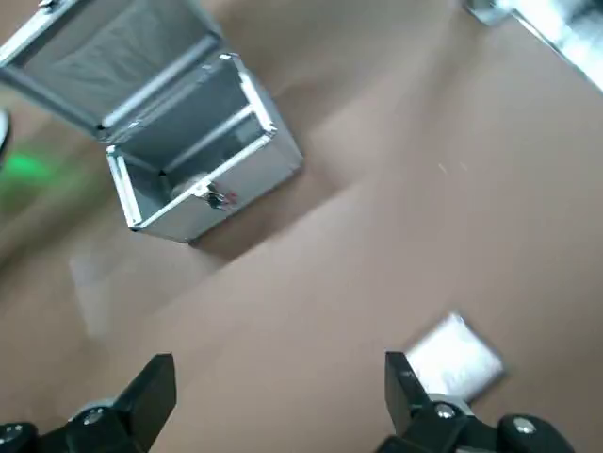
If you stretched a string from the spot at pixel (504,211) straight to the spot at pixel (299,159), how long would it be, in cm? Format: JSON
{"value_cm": 27.2}
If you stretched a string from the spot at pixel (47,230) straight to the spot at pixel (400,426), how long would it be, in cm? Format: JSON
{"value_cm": 85.3}
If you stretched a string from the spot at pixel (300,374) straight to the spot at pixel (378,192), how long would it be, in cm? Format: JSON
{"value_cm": 27.4}
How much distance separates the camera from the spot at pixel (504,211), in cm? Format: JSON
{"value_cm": 45.2}
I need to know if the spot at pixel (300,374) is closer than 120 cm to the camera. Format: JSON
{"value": true}
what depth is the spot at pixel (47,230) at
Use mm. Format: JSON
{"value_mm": 753}
